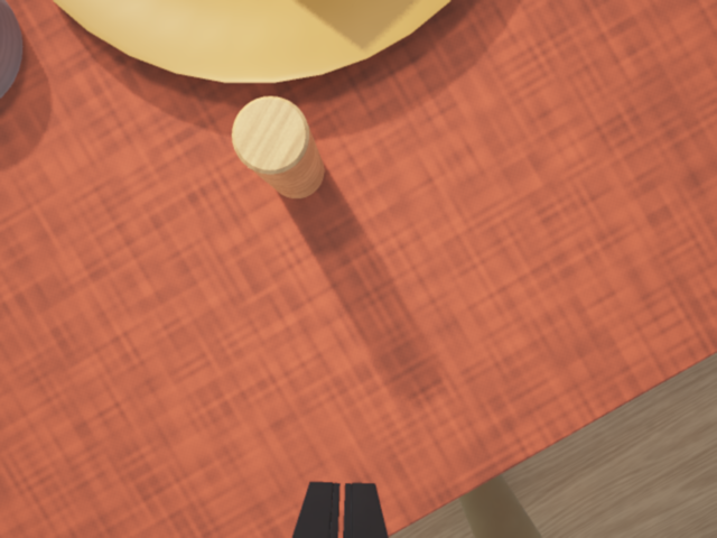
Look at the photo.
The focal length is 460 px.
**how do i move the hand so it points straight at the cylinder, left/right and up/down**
Go 2.3 cm to the left and 9.8 cm up.

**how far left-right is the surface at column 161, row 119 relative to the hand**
Around 9.1 cm to the left.

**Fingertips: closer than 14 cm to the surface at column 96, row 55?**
No.

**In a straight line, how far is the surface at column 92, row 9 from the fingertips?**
The gap is 23.8 cm.

